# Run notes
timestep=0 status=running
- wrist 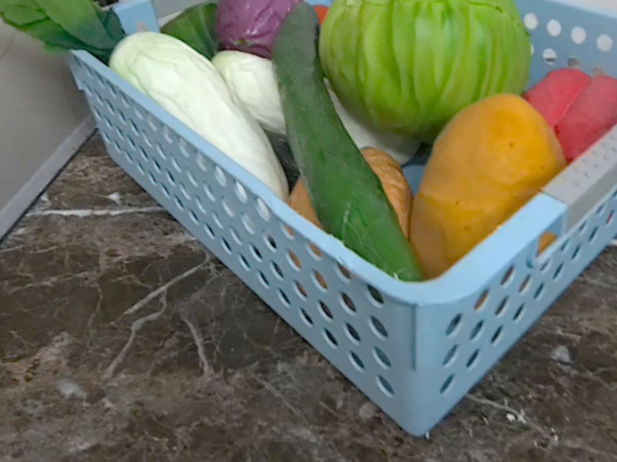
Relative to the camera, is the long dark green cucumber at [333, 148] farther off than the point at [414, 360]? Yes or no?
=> yes
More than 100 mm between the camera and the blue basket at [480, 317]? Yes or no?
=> yes
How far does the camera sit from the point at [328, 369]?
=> 256 mm
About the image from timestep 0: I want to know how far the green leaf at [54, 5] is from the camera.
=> 322 mm
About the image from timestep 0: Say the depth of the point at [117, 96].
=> 305 mm
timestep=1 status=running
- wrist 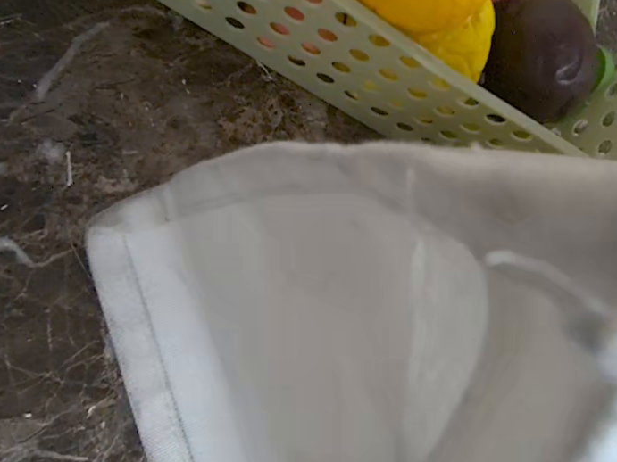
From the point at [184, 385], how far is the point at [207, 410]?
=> 13 mm
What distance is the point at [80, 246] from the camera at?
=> 234 mm
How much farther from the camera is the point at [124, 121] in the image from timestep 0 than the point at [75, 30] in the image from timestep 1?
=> 75 mm
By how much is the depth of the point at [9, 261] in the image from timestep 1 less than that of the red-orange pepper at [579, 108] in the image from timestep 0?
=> 41 mm
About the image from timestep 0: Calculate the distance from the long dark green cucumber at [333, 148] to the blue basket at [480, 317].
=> 82 mm
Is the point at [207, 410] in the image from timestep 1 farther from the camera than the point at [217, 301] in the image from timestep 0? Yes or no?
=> no
